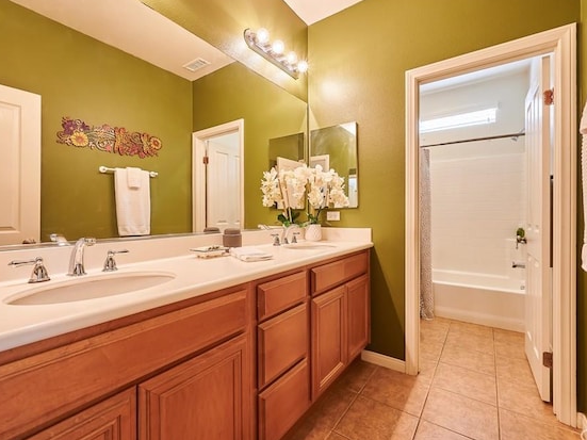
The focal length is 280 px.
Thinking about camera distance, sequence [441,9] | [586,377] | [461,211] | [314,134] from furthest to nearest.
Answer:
1. [461,211]
2. [314,134]
3. [441,9]
4. [586,377]

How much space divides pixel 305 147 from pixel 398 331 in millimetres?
1564

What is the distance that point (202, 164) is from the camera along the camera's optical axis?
155 centimetres

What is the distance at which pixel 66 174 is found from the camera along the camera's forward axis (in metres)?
1.07

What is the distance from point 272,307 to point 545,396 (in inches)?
65.1

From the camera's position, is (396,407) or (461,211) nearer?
(396,407)

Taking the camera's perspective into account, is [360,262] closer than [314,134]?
Yes

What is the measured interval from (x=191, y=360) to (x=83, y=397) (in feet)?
0.85

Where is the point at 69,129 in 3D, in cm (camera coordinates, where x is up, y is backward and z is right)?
(34, -106, -84)

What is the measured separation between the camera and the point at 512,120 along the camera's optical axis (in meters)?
2.99

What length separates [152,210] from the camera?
1341 mm

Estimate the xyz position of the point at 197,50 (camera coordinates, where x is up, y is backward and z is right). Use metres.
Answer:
(0.91, -1.50, -0.51)

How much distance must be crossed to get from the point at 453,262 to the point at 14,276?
381 centimetres

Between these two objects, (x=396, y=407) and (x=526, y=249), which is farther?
(x=526, y=249)

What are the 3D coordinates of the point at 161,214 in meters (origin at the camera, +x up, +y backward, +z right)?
(0.03, -1.37, -0.65)

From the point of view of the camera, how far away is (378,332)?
197 cm

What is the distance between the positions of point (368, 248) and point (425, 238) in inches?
51.4

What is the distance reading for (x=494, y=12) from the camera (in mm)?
1565

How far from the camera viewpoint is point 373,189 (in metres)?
1.98

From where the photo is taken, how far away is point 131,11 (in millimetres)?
1239

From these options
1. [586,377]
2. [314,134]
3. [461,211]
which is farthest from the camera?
[461,211]

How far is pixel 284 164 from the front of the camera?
6.99ft

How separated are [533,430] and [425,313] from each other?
1.48m
